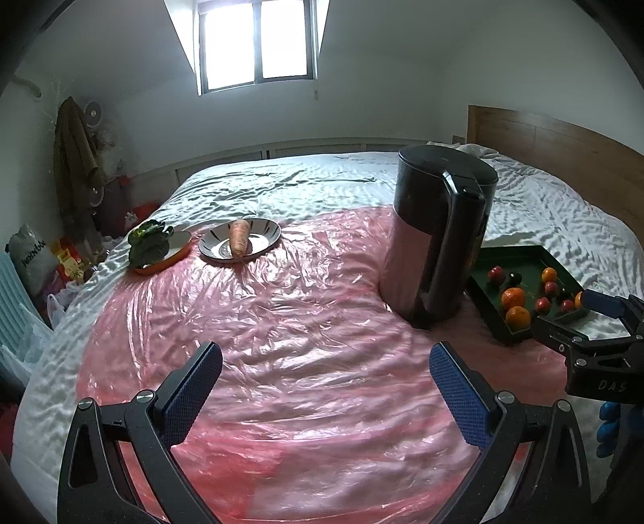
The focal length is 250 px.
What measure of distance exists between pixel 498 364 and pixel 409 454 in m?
0.170

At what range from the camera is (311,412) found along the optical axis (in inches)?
8.60

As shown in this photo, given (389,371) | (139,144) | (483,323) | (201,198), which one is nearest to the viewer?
(389,371)

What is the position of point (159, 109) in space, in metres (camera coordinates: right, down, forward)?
(-1.337, -1.322, 1.347)

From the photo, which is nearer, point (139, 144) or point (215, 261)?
point (215, 261)

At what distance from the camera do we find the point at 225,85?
4.899 feet

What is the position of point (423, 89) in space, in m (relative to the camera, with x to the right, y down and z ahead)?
(0.880, -1.607, 1.610)

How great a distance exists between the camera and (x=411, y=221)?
27.4 centimetres

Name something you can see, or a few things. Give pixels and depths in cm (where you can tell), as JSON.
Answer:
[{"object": "green tray", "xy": [519, 252], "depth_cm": 44.2}, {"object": "orange fruit", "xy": [578, 299]}, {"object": "kettle", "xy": [438, 238]}]

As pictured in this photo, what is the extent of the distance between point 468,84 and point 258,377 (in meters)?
2.260

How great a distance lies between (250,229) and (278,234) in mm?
81

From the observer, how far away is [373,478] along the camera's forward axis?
150 millimetres

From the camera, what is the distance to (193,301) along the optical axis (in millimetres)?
362

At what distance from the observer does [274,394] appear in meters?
0.239

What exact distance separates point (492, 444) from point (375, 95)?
2.209m

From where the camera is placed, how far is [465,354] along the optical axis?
27.0cm

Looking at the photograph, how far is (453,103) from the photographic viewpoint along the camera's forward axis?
155.0 centimetres

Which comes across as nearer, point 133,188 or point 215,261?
point 215,261
